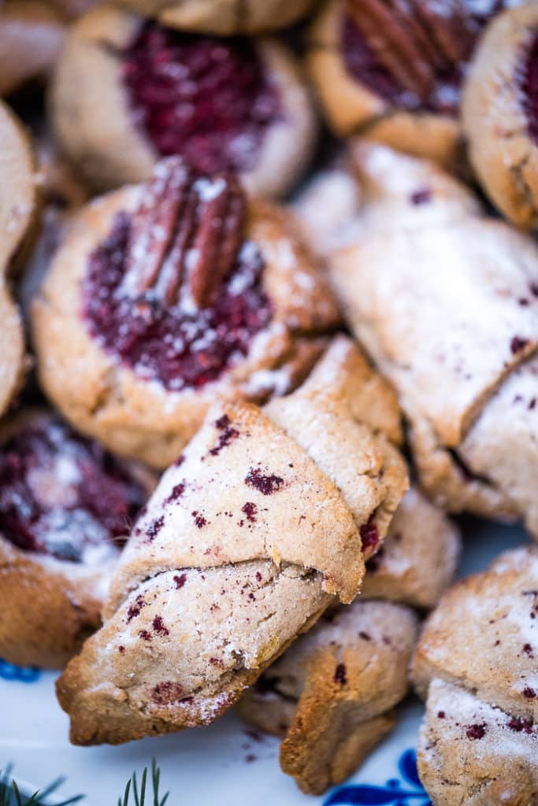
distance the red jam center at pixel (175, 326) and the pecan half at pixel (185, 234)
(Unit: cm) 1.6 cm.
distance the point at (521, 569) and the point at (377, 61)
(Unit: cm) 10.3 cm.
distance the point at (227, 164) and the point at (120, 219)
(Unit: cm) 3.0 cm.
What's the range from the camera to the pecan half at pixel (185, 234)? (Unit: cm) 20.7 cm.
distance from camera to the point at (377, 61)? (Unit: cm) 23.1 cm.
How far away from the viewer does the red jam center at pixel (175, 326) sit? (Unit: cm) 20.6 cm.
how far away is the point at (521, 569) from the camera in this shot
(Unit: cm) 19.9 cm.
